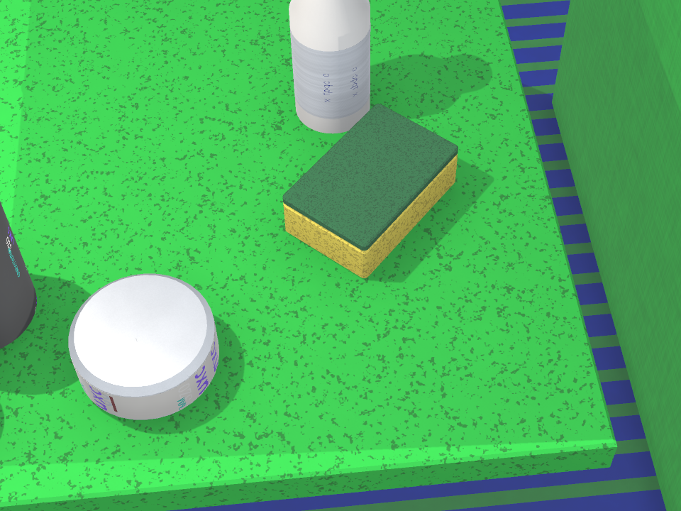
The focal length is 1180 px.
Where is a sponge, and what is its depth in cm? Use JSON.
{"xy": [370, 189], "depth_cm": 74.3}
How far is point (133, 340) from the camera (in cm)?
68.0
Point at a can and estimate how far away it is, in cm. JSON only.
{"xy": [144, 346], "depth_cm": 67.8}
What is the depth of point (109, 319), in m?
0.689
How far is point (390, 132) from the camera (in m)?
0.771
